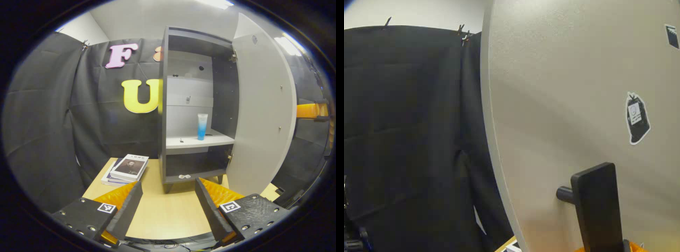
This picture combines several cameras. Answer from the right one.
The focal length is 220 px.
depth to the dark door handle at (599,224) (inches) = 4.3
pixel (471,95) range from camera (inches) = 37.7
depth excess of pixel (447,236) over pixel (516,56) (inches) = 29.6
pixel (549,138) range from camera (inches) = 5.2
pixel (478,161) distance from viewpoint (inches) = 38.1
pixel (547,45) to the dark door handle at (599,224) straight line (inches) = 5.4
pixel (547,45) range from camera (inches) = 5.4
